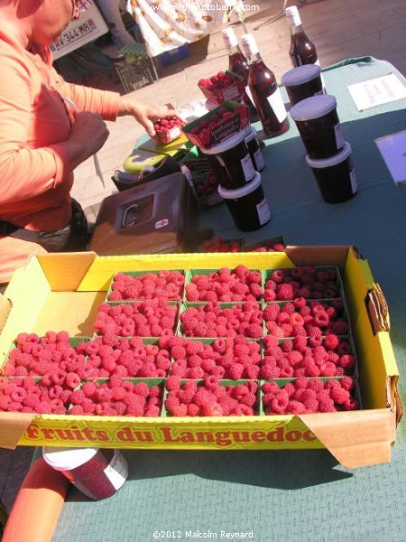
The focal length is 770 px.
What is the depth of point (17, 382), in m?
1.250
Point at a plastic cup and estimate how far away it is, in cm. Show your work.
Location: (89, 469)
Edges: (42, 454), (124, 480)
Span in pixels = sqrt((124 - 42)**2 + (480 - 454)**2) = 86 px
Physical span ~ 12.5 cm
Distance = focal length * physical span / span in pixels = 770 * 12.5 / 86 = 111.9 cm
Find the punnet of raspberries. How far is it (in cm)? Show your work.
Location: (309, 396)
Edges: (262, 398), (355, 394)
Span in pixels = sqrt((355 - 262)**2 + (398 - 394)**2) = 93 px
Physical span ~ 13.5 cm
Distance = focal length * physical span / span in pixels = 770 * 13.5 / 93 = 111.8 cm
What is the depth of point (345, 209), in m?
1.514
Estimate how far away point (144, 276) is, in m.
1.376
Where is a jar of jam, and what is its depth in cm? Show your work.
Location: (318, 126)
Edges: (310, 98), (327, 157)
Span in pixels = sqrt((327 - 310)**2 + (157 - 98)**2) = 61 px
Physical span ~ 11.2 cm
Distance = focal length * physical span / span in pixels = 770 * 11.2 / 61 = 141.4 cm
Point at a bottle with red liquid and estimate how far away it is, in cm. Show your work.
Location: (264, 90)
Edges: (245, 34), (280, 135)
Span in pixels = sqrt((280 - 245)**2 + (135 - 34)**2) = 107 px
Physical span ~ 23.8 cm
Distance = focal length * physical span / span in pixels = 770 * 23.8 / 107 = 171.3 cm
